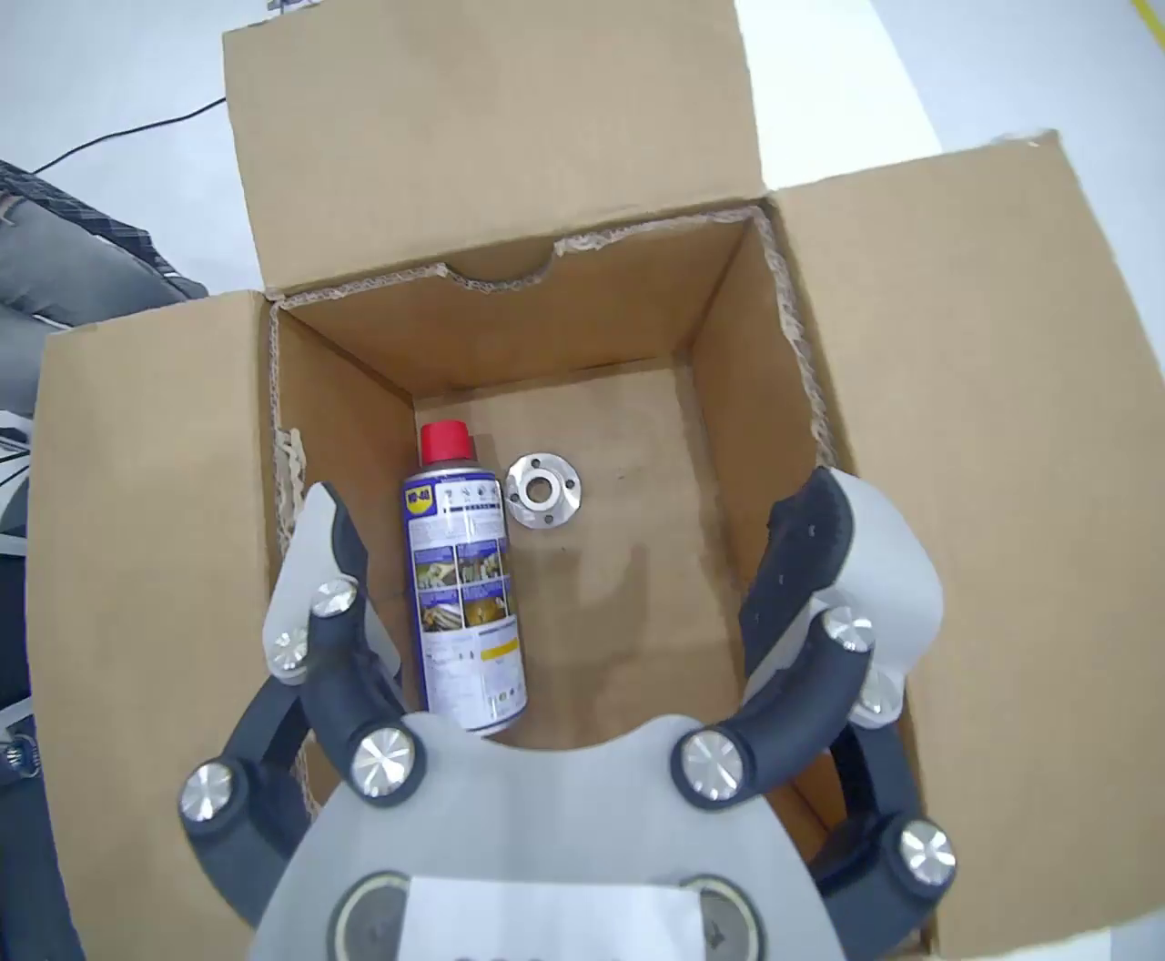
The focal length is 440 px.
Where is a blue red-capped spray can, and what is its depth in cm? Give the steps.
Location: (462, 583)
Opposite edges: (411, 583), (506, 572)
Apparent size = sqrt((506 - 411)**2 + (583 - 572)**2) = 96 px
Physical size ~ 5.8 cm
Distance from the camera = focal length * physical size / apparent size = 440 * 5.8 / 96 = 26.6 cm
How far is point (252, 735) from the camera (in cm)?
7.5
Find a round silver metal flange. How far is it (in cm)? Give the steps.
Location: (543, 490)
Opposite edges: (538, 454), (548, 527)
Apparent size = sqrt((548 - 538)**2 + (527 - 454)**2) = 74 px
Physical size ~ 5.5 cm
Distance from the camera = focal length * physical size / apparent size = 440 * 5.5 / 74 = 32.7 cm
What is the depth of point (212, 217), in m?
1.056
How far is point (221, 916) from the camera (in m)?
0.155
